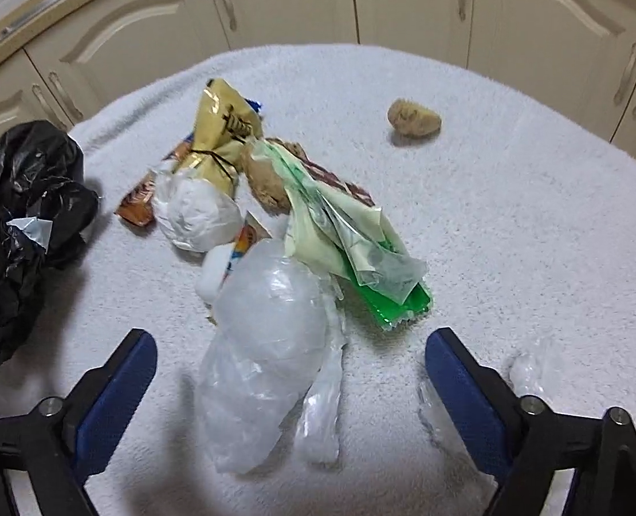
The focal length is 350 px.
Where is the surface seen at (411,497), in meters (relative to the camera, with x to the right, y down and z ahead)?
(0.036, 0.088, 0.105)

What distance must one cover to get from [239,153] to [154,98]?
12.9 cm

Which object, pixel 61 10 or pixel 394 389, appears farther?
pixel 61 10

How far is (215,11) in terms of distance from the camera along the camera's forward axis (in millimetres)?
631

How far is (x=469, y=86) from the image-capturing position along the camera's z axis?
0.686ft

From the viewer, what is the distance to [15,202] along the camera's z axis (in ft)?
0.418

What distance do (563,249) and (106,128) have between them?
0.321 meters

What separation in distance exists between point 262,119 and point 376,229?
0.143 m

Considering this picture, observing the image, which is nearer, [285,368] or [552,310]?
[285,368]

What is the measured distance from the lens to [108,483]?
4.45 inches

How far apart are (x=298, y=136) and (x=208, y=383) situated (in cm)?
14.9

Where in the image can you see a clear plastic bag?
(262,349)

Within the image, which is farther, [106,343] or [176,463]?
[106,343]

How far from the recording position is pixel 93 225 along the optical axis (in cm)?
18.8

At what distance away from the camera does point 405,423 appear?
120mm

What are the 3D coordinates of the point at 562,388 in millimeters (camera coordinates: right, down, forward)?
(102, 55, 113)

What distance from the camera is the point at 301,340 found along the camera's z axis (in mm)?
105

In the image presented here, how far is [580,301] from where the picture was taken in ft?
0.424

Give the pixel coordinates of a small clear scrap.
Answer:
(533, 366)
